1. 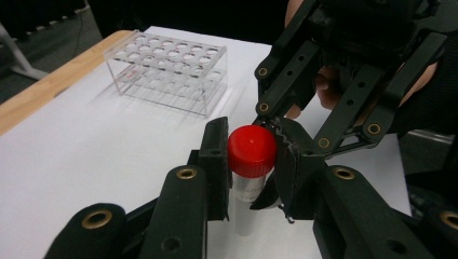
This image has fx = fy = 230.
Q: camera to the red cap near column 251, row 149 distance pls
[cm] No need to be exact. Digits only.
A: 9
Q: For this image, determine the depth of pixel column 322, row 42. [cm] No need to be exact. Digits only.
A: 14
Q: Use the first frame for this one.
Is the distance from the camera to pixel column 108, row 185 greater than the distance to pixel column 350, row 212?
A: yes
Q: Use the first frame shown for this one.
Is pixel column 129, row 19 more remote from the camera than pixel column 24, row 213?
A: yes
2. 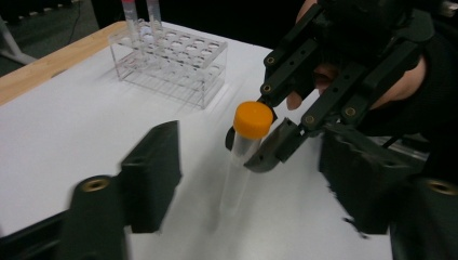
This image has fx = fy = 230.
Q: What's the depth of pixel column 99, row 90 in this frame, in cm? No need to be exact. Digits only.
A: 36
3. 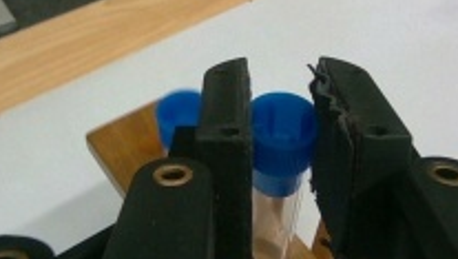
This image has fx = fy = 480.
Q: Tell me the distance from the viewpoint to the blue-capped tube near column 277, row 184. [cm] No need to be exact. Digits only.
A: 9
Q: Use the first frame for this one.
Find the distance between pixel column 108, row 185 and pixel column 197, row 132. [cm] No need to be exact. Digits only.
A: 12
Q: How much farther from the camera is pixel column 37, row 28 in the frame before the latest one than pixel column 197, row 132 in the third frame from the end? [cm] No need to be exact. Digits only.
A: 142
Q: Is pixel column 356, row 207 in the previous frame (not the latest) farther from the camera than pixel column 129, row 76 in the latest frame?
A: no
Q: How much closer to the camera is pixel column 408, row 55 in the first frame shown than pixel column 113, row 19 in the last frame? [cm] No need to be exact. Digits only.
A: 27
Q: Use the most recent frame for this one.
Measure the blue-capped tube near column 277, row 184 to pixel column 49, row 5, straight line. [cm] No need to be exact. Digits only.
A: 143
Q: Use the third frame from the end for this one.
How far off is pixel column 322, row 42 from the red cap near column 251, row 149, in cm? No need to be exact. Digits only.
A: 9
